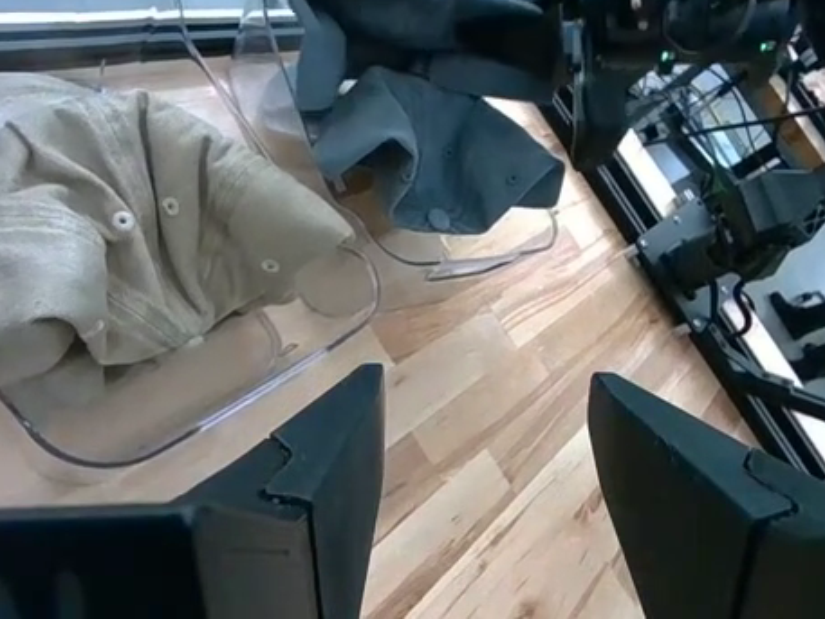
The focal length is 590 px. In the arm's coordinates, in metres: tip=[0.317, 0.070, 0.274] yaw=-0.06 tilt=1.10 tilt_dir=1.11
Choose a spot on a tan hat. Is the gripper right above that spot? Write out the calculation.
Tan hat: at (89, 240)
Going straight down, the gripper lands at: (142, 591)
Error right in the image: about -0.079 m
Error up in the image: about 0.106 m
Image right, in the arm's axes = (cos(yaw), sin(yaw)) = (cos(-0.06), sin(-0.06)) = (0.998, -0.060)
Image up, in the arm's axes = (-sin(yaw), cos(yaw)) = (0.060, 0.998)
Move = error right * image right + error up * image up = -0.079 * (0.998, -0.060) + 0.106 * (0.060, 0.998) = (-0.072, 0.111) m
Target = tip + move = (0.317, 0.070) + (-0.072, 0.111) = (0.245, 0.181) m
Distance to move = sqrt((-0.072)^2 + 0.111^2) = 0.132 m
Lined up (within 0.02 m)? 0.132 >= 0.02, so no
